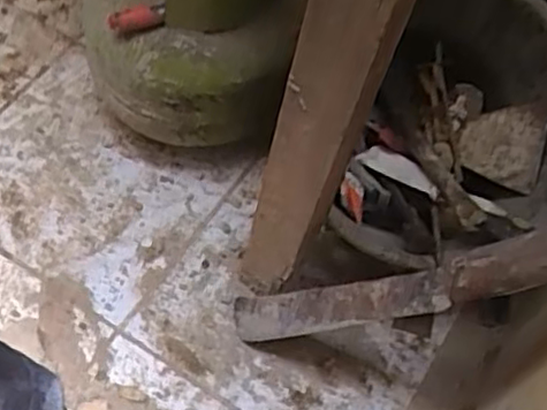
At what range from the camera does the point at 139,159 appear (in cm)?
88.6

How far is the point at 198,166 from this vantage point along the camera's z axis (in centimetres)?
90.9

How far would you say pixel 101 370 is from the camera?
74.2cm

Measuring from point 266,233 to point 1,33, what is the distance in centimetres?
50.5

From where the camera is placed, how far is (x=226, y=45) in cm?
74.7

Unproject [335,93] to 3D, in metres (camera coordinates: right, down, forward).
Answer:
(0.042, -0.077, 0.512)

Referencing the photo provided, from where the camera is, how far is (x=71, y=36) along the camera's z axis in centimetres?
97.5

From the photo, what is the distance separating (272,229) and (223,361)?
0.171 m

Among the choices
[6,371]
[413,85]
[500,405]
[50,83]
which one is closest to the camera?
[6,371]

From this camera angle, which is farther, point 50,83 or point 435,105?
point 50,83

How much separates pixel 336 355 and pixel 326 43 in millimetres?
409

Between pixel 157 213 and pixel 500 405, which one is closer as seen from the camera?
pixel 500 405

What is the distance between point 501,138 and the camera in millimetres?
784

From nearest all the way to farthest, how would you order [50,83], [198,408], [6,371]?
1. [6,371]
2. [198,408]
3. [50,83]

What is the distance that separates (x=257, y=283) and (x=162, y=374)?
0.478ft

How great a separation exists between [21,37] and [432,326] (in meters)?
0.644

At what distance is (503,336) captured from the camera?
2.711 ft

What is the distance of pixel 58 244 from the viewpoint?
81.5cm

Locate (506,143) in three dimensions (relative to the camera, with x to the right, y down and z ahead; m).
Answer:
(0.238, -0.063, 0.781)

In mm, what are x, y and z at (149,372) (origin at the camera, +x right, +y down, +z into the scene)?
(-131, 177, 753)

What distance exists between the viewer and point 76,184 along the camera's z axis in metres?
0.859

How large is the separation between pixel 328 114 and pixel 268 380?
1.146 ft

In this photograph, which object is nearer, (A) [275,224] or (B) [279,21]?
(A) [275,224]
